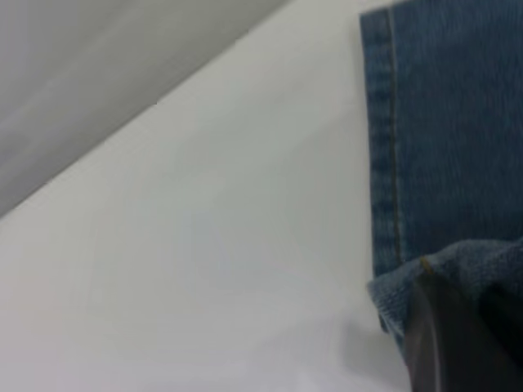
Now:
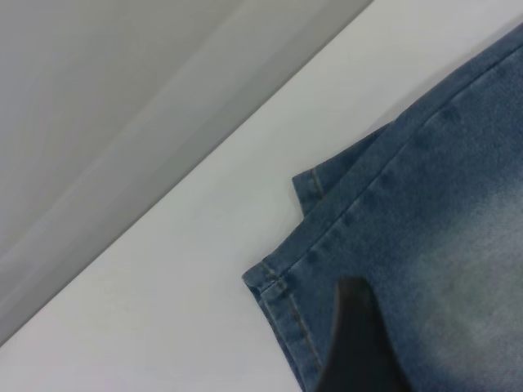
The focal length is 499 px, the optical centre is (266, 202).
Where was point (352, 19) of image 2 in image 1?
out of view
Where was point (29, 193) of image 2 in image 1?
[43, 45]
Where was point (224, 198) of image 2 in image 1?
[276, 77]
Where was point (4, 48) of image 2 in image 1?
out of view
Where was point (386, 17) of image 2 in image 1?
out of view
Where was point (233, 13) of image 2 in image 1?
out of view
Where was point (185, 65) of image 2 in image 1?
out of view
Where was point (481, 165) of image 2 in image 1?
out of view
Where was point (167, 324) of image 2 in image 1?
[195, 216]
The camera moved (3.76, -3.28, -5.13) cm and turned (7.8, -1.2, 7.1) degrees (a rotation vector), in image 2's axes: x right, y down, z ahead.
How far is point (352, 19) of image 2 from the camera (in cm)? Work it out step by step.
Match in image 1: out of view, so can't triangulate
Depth ~ 36.0 cm
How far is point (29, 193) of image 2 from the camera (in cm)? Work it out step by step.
Match in image 1: (43, 45)
Lens distortion: small
Corrected for the turn = (43, 45) rotated by (-7.8, 1.2, -7.1) degrees = (49, 145)
Disparity in y = 145 - 193 = -48 px
Pixels from centre = 145 - 202 = -57 px
Depth = (focal length * move down - pixels from centre * move ahead) / disparity = (499 * (-3.28) - (-57) * (-5.13)) / (-48) = (-1636.72 - 292.41) / (-48) = -1929.13 / (-48) = 40.2 cm
